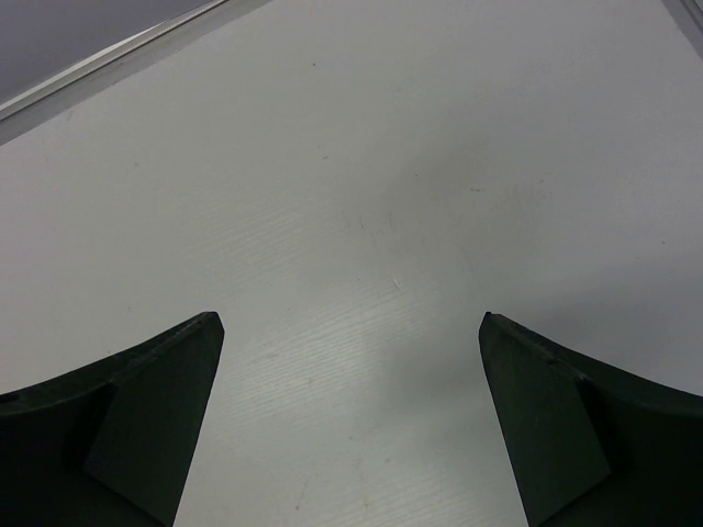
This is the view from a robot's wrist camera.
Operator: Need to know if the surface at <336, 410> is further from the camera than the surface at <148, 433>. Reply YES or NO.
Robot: YES
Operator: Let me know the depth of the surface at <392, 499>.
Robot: 296 millimetres
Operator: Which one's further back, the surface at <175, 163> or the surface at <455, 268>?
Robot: the surface at <175, 163>
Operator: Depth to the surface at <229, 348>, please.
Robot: 341 millimetres
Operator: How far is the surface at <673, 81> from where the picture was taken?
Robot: 303 millimetres
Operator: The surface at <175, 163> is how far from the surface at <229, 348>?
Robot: 171 millimetres
